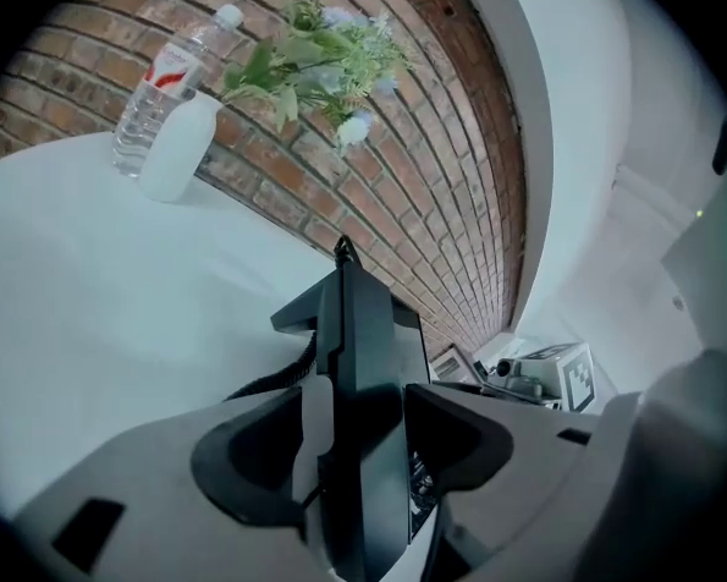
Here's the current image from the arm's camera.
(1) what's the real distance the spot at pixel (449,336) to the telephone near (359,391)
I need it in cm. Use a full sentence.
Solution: Measured in 3D, the distance from the spot at pixel (449,336) to the telephone near (359,391) is 140.5 cm.
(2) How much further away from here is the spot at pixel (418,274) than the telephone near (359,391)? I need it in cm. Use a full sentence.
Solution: The spot at pixel (418,274) is more remote from the camera than the telephone near (359,391) by 55.9 cm.
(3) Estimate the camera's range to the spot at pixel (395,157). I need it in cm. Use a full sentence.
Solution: The range from the camera to the spot at pixel (395,157) is 35.1 cm.
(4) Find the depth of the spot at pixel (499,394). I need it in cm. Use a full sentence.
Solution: Measured from the camera, the spot at pixel (499,394) is 15.2 cm away.
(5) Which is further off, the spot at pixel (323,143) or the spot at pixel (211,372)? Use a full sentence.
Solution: Comparing how far the spot at pixel (323,143) and the spot at pixel (211,372) are from the camera, the farther is the spot at pixel (323,143).
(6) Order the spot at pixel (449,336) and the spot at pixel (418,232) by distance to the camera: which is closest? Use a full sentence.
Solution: Comparing how far the spot at pixel (449,336) and the spot at pixel (418,232) are from the camera, the nearer is the spot at pixel (418,232).
